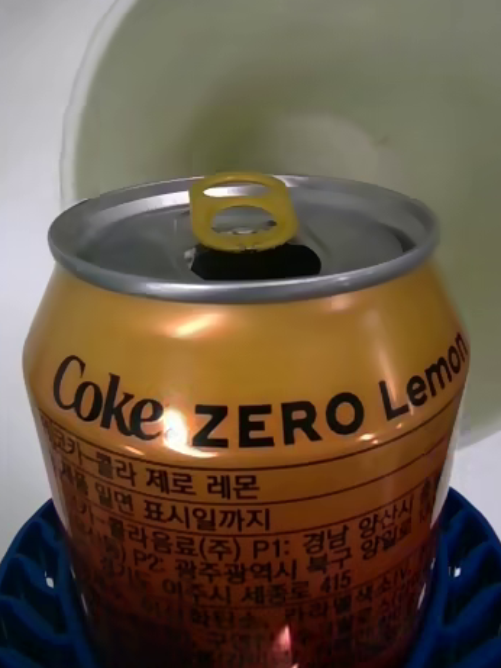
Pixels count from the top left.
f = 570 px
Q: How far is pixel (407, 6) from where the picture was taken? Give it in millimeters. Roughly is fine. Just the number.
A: 239
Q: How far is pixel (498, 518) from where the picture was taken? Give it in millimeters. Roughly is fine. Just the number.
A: 473
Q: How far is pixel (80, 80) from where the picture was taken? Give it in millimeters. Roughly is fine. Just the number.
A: 193
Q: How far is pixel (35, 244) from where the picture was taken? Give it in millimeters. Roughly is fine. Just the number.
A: 449
